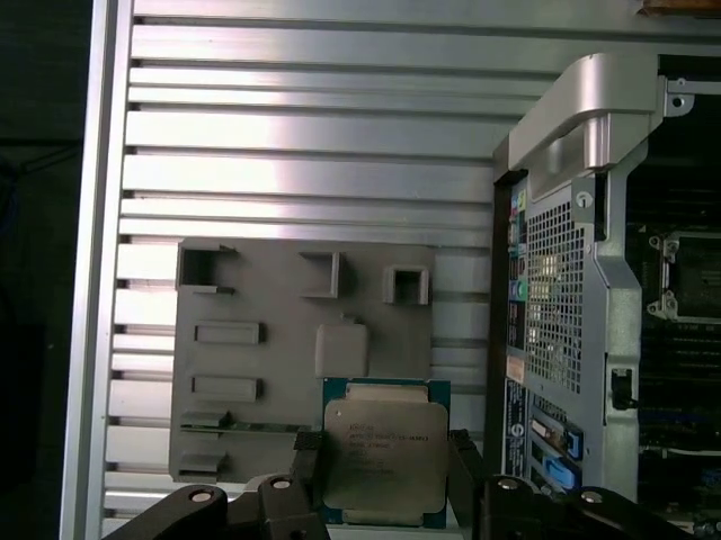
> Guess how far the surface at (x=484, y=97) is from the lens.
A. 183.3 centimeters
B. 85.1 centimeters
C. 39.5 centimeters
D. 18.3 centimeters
C
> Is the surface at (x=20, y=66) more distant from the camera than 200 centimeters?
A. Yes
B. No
B
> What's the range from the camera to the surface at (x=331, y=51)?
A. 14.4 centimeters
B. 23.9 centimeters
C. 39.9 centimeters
C
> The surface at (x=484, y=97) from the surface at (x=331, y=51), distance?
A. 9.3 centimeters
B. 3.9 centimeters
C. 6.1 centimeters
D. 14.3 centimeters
D
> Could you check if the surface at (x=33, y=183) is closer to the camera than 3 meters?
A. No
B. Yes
B
